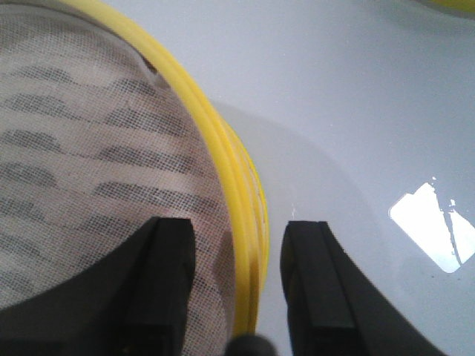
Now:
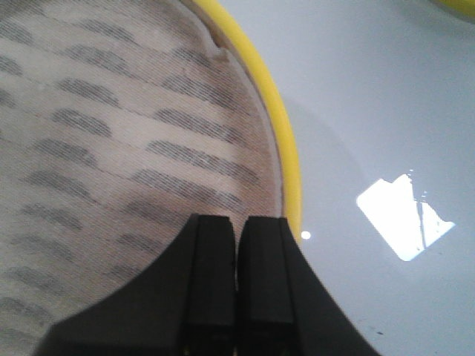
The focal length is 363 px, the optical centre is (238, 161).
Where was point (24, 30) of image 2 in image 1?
out of view
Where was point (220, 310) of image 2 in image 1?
on the gripper
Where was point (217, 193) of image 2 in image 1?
hidden
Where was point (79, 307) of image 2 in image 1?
out of view
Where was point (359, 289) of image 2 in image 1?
hidden
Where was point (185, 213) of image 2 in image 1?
hidden
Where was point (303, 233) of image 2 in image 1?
hidden
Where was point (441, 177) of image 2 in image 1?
[469, 181]
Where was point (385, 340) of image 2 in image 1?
out of view
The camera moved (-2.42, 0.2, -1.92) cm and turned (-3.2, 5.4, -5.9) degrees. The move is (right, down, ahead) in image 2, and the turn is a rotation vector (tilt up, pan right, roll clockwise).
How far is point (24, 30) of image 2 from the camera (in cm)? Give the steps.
In image 1: out of view, so can't triangulate
Depth by eye ~ 19.1 cm
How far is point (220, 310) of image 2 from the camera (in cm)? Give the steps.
In image 1: it moves with the camera, so can't triangulate
Depth by eye ~ 7.4 cm
